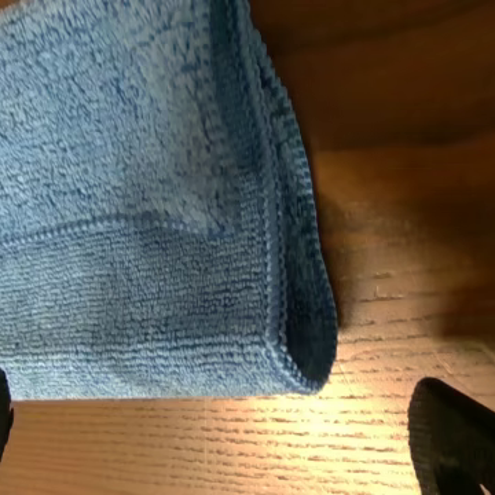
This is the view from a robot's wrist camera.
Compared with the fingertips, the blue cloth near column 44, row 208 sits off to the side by 5.0 cm to the left.
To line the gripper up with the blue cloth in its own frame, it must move 2.5 cm up.
